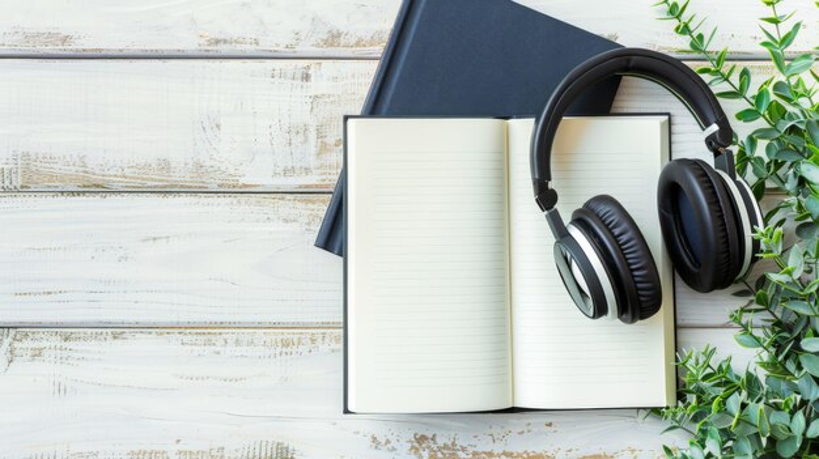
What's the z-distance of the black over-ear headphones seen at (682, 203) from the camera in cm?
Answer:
The depth is 85.7 cm.
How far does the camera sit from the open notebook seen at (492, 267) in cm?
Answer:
I'd say 87.2 cm.
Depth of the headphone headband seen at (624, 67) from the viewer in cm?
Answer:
83.8 cm or so.
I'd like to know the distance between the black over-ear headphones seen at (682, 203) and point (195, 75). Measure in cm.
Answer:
Around 37.1 cm, point to point.
